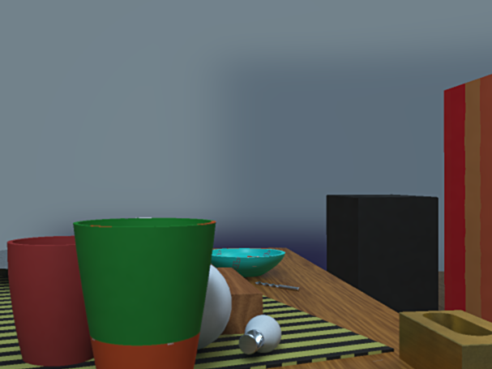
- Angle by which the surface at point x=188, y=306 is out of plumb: 9°
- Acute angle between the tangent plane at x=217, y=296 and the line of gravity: 15°
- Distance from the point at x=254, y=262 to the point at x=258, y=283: 0.031 m
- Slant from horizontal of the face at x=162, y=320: 81°
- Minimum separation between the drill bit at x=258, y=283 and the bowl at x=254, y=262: 0.026 m
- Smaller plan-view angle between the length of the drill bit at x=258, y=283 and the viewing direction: 47°
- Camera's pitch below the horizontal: 0°
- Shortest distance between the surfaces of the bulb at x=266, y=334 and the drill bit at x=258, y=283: 0.241 m
